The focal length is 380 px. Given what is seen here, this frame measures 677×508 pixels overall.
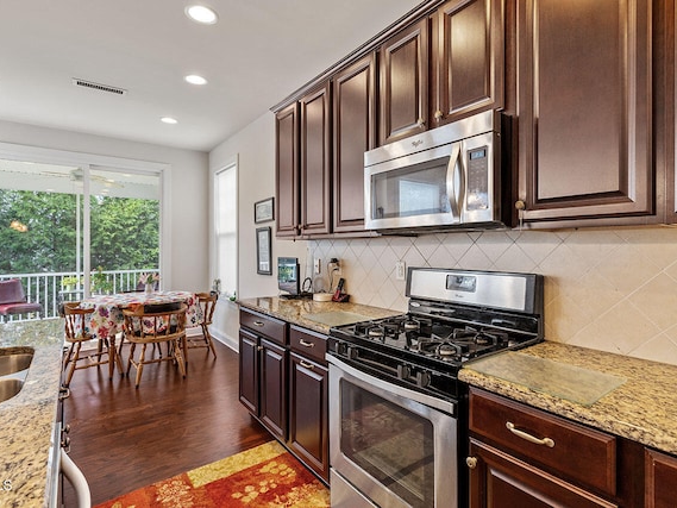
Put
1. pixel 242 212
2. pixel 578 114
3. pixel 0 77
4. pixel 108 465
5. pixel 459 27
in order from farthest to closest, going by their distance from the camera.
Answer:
pixel 242 212 → pixel 0 77 → pixel 108 465 → pixel 459 27 → pixel 578 114

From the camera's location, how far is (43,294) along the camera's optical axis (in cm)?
482

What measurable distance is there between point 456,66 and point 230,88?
2.39 m

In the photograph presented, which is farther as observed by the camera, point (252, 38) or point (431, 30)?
point (252, 38)

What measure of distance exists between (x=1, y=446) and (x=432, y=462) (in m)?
1.21

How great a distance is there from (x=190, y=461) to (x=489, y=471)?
74.9 inches

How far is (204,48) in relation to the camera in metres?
2.69

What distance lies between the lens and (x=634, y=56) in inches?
43.7

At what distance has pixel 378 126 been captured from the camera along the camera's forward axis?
2.05 m

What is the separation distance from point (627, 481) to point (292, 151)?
101 inches

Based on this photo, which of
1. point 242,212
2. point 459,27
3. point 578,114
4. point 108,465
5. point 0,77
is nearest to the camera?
point 578,114

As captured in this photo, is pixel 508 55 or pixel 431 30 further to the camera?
pixel 431 30

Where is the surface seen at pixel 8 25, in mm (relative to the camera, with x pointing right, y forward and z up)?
(-2086, 2489, 1449)

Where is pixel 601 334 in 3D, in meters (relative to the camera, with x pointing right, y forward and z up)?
(1.05, 1.46, -0.32)

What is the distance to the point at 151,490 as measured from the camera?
2.08m

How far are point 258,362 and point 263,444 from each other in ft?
1.75

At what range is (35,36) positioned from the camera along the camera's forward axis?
8.56 ft

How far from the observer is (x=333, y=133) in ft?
7.88

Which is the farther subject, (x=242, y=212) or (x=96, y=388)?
(x=242, y=212)

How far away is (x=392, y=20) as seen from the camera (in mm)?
2326

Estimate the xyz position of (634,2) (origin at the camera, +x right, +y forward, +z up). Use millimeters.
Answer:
(895, 1107, 758)

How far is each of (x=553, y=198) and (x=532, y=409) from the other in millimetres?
717

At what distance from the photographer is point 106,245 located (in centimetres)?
512
